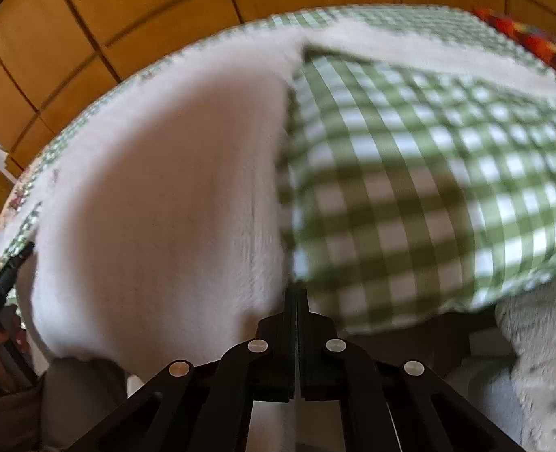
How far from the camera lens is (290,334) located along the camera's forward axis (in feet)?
0.272

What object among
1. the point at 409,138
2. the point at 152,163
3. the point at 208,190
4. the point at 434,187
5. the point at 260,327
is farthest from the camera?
the point at 152,163

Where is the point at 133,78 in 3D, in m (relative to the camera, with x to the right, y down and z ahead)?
(-0.352, -0.353, 0.448)

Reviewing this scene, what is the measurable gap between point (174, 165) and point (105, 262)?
100mm

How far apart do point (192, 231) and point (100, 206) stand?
140 mm

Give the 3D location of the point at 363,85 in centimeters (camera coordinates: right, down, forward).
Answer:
(7.3, -12.4, 18.4)

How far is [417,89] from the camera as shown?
0.168 metres

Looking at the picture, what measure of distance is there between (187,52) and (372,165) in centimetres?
42.3

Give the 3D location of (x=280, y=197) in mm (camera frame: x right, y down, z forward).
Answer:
(1, -18, 155)

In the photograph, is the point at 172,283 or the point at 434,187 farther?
the point at 172,283

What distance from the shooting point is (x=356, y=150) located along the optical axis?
145mm

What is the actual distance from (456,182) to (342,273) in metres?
0.085

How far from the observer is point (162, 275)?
0.488 feet

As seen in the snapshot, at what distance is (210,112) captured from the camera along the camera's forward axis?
22.2 centimetres

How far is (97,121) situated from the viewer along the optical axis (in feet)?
1.124

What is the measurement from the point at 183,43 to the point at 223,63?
34.2 centimetres

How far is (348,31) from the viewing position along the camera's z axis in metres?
0.236

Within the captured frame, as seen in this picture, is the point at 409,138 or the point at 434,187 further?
the point at 409,138

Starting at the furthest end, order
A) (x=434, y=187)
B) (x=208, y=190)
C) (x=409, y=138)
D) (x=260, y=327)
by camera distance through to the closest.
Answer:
1. (x=208, y=190)
2. (x=409, y=138)
3. (x=434, y=187)
4. (x=260, y=327)

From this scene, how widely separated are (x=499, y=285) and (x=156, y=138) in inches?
12.36

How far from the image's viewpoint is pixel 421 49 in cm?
20.7

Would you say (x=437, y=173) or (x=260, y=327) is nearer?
(x=260, y=327)

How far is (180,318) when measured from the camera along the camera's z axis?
13.5 cm
